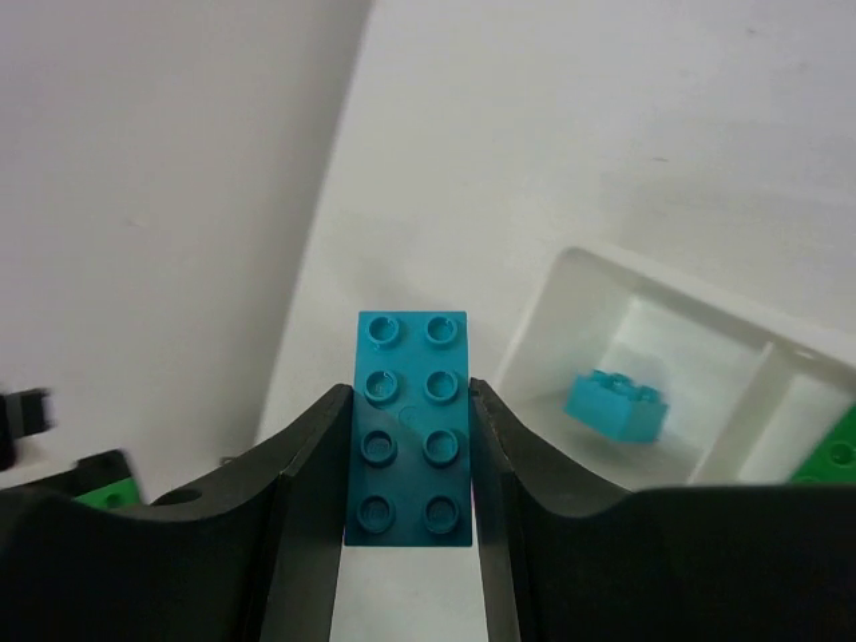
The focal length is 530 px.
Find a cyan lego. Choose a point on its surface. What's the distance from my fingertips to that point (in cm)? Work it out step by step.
Where the fingertips would meet: at (412, 393), depth ~ 14.9 cm
Cyan lego: at (408, 478), depth ~ 13.0 cm
Forward = object depth - fingertip depth = 13.0 - 14.9 = -1.9 cm
Right of the fingertips ~ 0.0 cm
Down from the fingertips ~ 1.8 cm
Distance = sqrt(forward**2 + right**2 + down**2) = sqrt((-1.9)**2 + 0.0**2 + 1.8**2) = 2.6 cm
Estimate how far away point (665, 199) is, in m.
0.260
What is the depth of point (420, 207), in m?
0.426
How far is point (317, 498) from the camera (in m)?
0.097
